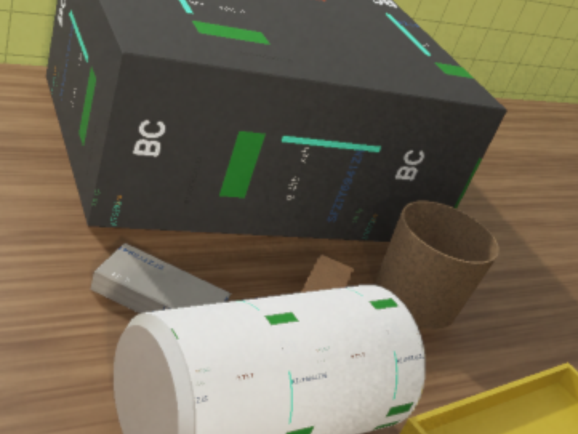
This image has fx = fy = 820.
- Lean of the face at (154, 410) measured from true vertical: 0°
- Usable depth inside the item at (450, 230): 5 cm
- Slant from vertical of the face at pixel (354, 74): 90°
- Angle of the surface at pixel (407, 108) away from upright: 0°
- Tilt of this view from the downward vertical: 60°
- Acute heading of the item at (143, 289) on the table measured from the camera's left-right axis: 19°
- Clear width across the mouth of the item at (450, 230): 6 cm
